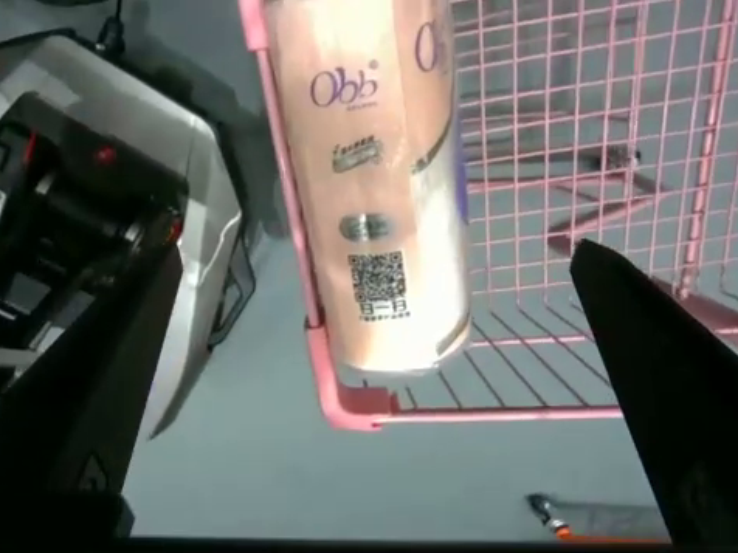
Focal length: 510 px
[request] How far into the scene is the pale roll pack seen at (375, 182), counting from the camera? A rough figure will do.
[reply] 235 millimetres
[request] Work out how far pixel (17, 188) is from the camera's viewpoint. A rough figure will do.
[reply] 742 millimetres
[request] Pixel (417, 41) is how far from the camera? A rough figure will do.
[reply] 221 millimetres
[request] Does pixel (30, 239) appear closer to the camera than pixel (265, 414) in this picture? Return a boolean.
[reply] true
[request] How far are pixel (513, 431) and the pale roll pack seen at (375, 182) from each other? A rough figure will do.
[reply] 1099 millimetres
